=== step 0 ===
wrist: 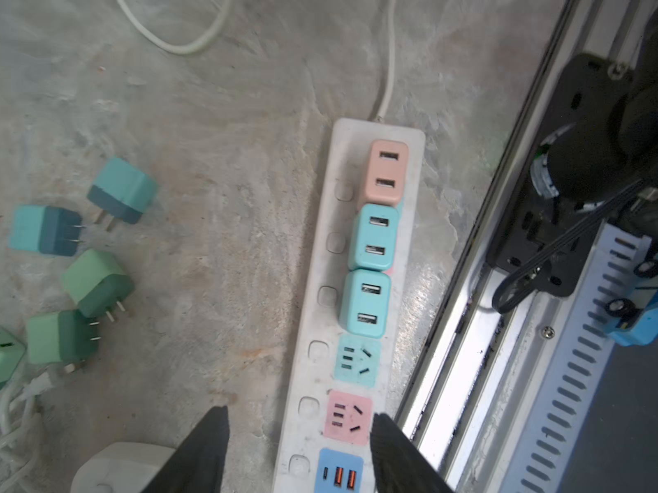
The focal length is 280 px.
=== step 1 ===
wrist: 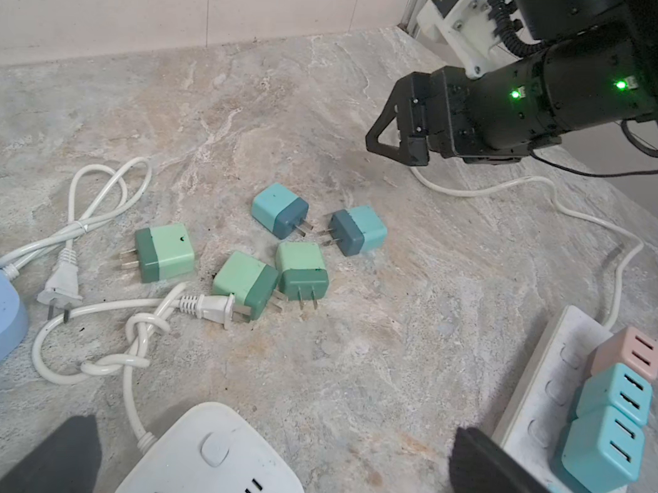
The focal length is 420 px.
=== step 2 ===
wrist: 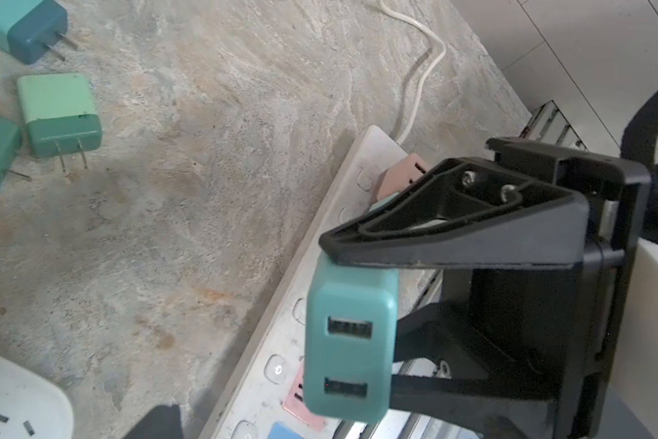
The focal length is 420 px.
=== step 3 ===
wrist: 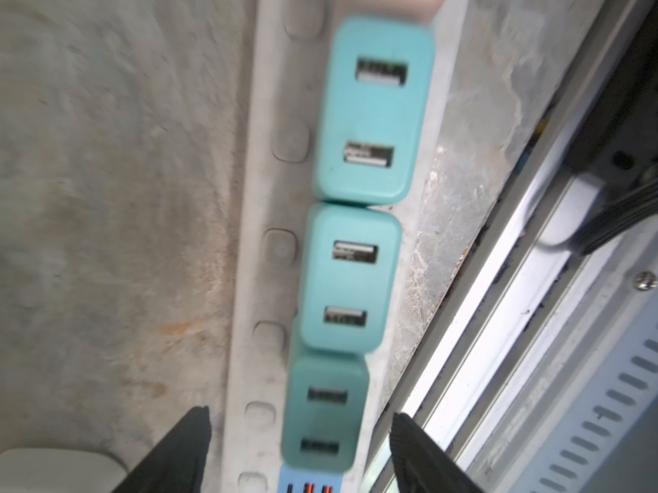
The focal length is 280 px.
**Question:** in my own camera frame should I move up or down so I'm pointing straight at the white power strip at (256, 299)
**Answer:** up

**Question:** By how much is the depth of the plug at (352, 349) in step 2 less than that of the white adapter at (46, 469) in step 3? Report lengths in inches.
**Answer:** 1.9

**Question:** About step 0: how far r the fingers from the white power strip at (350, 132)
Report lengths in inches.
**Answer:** 8.4

